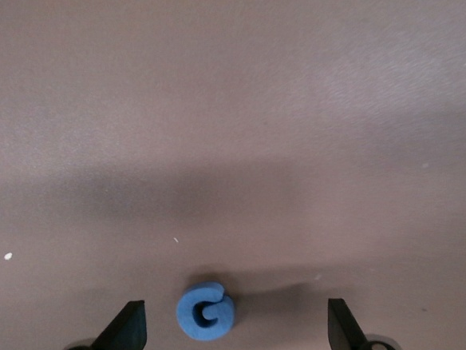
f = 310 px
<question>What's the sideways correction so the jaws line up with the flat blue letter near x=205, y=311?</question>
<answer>It comes to 0.018 metres left.</answer>
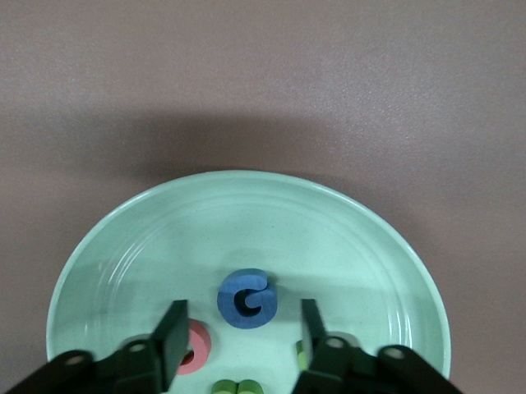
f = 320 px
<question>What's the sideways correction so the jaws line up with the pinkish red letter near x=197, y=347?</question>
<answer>It comes to 0.026 metres left.</answer>
